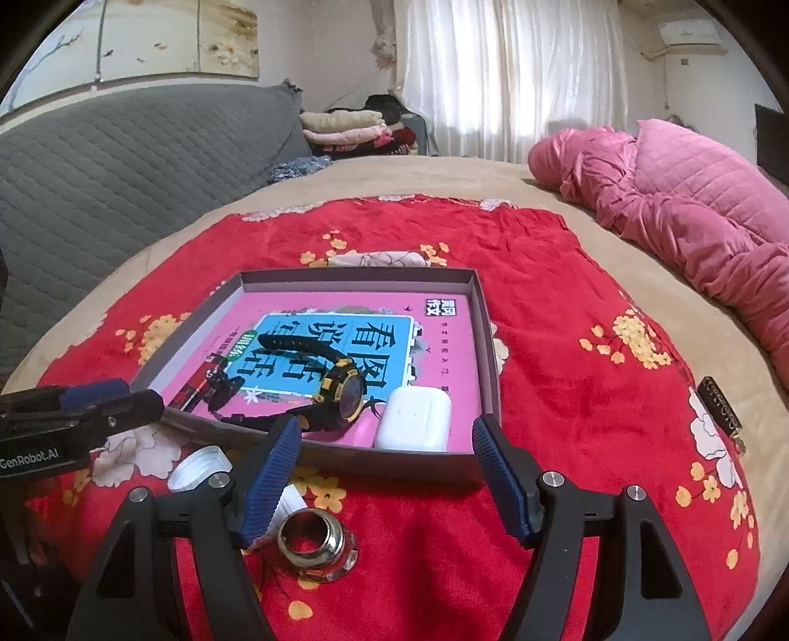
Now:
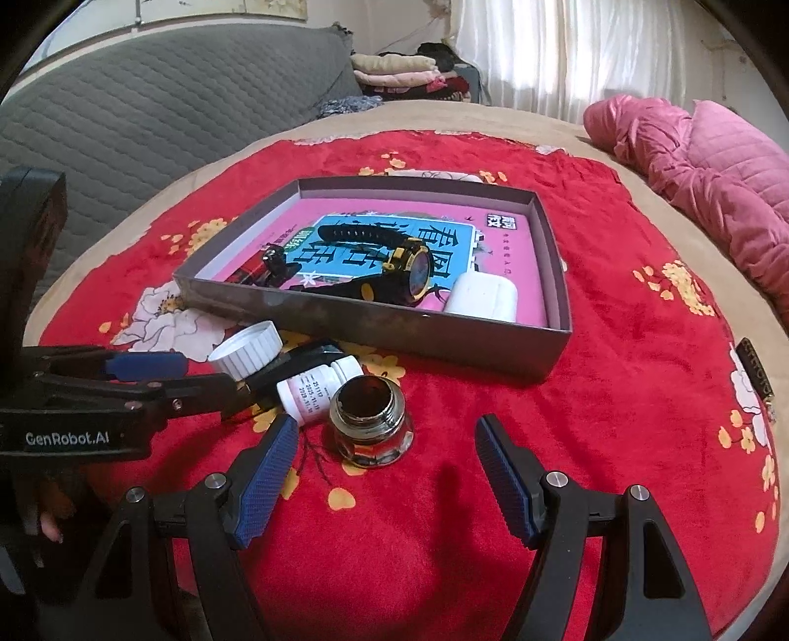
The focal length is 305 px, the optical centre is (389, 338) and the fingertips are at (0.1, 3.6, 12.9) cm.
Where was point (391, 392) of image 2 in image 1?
[328, 526]
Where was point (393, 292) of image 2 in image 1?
[326, 420]
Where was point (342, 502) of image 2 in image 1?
[301, 613]
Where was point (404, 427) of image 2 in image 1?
[346, 551]
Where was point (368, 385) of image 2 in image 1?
[308, 521]
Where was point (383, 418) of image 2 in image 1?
[324, 550]
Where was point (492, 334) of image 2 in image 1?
[421, 462]
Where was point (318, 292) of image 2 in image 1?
[258, 425]
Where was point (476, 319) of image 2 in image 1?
[403, 453]
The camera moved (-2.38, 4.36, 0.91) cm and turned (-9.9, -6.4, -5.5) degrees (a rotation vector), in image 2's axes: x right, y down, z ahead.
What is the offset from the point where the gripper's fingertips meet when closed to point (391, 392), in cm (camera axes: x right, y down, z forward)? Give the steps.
In image 1: (328, 526)
Lens distortion: too large to triangulate
Depth by eye: about 13.6 cm
Right of the camera = (x - centre x) * depth / focal length = (391 - 389) * 13.6 / 305 = 0.1 cm
Down from the camera = (y - centre y) * depth / focal length = (392 - 338) * 13.6 / 305 = 2.4 cm
Offset = (right, down, depth) - fingertips = (0.1, 2.4, 13.6) - (0.1, 3.6, 12.9) = (0.0, -1.2, 0.7) cm
Between the fingers? maybe
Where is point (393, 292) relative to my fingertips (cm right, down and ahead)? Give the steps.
In image 1: (326, 420)
Lens distortion: small
With the camera's turn undone = (326, 420) rotated by (9.9, 6.4, 5.5) degrees = (357, 360)
Shift in y = 360 - 292 = 68 px
Pixels from centre = 360 - 338 = 22 px
Depth = (focal length * move down - pixels from centre * move ahead) / shift = (305 * 4.36 - 22 * 0.91) / 68 = (1329.8 - 20.02) / 68 = 1309.78 / 68 = 19.3 cm
Right of the camera = (x - centre x) * depth / focal length = (393 - 389) * 19.3 / 305 = 0.3 cm
Down from the camera = (y - centre y) * depth / focal length = (292 - 338) * 19.3 / 305 = -2.9 cm
Offset = (right, down, depth) - fingertips = (0.3, -2.9, 19.3) - (0.1, 3.6, 12.9) = (0.2, -6.5, 6.4) cm
Between the fingers? no
